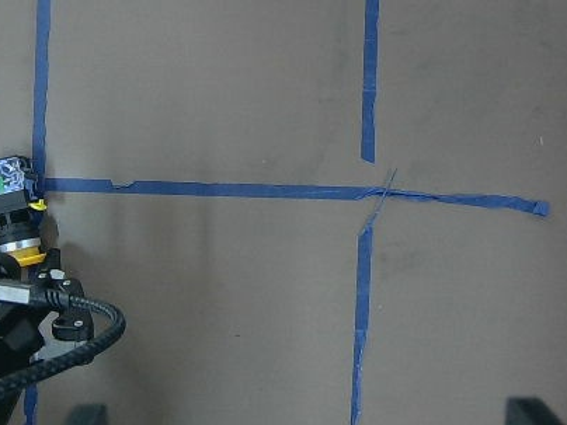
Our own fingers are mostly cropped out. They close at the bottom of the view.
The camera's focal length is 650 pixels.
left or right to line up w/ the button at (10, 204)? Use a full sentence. Measured against the claw, the button at (10, 204) lies left.
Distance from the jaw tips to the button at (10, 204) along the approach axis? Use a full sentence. Along the gripper's pointing direction, the button at (10, 204) lies ahead of the fingertips by 29 cm.
